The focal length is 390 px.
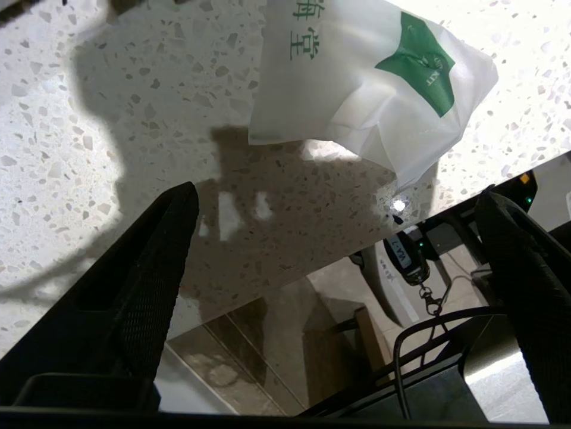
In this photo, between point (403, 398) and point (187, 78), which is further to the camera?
point (403, 398)

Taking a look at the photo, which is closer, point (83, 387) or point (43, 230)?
point (83, 387)

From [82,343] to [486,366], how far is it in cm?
25.4

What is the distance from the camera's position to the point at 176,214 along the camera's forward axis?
0.114 m

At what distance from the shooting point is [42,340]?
0.075 meters

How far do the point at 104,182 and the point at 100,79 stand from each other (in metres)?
0.039

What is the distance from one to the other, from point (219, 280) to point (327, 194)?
0.214 ft

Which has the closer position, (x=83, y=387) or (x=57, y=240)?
(x=83, y=387)

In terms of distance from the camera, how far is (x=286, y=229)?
17.2 centimetres

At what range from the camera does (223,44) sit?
0.136m

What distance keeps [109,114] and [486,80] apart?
0.138 metres

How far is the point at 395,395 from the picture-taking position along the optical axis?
0.864ft

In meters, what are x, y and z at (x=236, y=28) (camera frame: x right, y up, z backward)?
(-0.017, 0.063, -0.133)

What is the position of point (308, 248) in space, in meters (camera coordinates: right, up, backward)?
(0.011, -0.015, -0.177)

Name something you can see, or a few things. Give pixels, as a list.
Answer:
- short pouch-like sachet [365,83]

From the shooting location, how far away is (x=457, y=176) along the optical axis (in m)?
0.163

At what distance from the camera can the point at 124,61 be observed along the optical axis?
0.449 feet

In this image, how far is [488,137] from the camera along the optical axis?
0.156m
